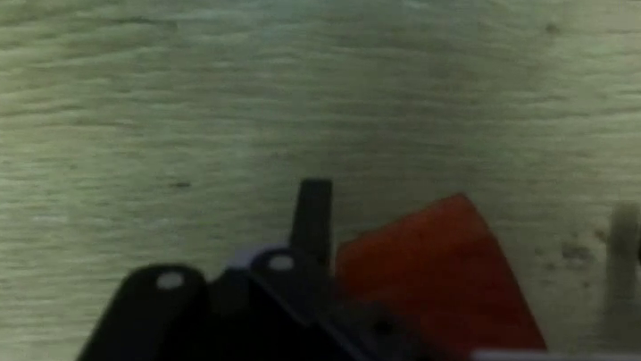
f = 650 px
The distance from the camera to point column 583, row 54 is 0.168 m.
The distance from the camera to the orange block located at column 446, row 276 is 0.154 m.
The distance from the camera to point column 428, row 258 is 0.157 m.
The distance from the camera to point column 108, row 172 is 0.178 m.
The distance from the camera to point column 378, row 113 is 0.173 m.
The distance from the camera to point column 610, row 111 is 0.171 m.
